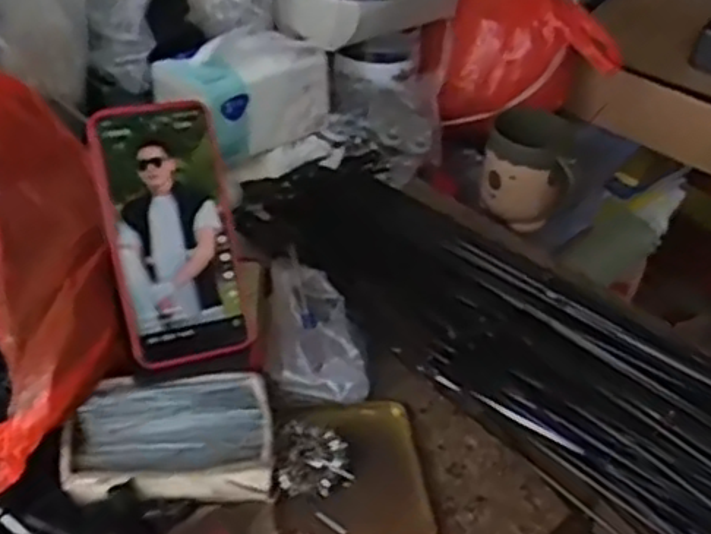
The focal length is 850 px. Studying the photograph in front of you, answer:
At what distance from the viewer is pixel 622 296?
1.504 meters

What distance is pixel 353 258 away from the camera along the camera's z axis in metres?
0.714

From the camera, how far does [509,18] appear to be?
959mm

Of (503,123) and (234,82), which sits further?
(503,123)

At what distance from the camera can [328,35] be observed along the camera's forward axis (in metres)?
0.861

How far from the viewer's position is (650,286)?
62.91 inches

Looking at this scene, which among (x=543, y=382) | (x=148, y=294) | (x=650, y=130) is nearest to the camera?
(x=148, y=294)

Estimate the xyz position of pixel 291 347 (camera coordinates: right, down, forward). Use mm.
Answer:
(-46, 58, 604)

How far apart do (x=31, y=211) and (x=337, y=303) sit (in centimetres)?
23.9

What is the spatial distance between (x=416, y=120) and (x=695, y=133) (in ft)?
1.224

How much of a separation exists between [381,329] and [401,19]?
0.401 m

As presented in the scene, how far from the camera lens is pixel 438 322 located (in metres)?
0.649

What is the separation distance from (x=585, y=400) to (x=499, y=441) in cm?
6.7

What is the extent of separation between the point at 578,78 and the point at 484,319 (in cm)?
48.5

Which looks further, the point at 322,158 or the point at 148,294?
the point at 322,158

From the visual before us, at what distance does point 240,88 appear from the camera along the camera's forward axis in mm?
772

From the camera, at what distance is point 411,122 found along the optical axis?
87.9cm

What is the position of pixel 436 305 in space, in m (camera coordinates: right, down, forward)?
(0.063, 0.030, 0.660)

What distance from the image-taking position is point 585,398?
0.590 metres

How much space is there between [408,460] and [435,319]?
0.120 metres

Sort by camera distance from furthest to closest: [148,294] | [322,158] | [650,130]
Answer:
[650,130] → [322,158] → [148,294]

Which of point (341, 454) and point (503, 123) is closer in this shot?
point (341, 454)

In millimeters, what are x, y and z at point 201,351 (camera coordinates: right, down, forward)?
(-101, 56, 553)
